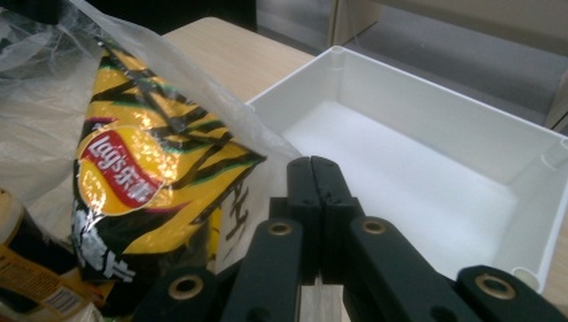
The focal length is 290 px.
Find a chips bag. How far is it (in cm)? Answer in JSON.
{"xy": [162, 161], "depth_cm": 17.5}
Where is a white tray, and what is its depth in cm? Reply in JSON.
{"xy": [454, 169], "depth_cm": 35.8}
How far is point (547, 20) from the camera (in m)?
1.13
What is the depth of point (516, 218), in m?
0.30
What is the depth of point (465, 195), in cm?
33.3
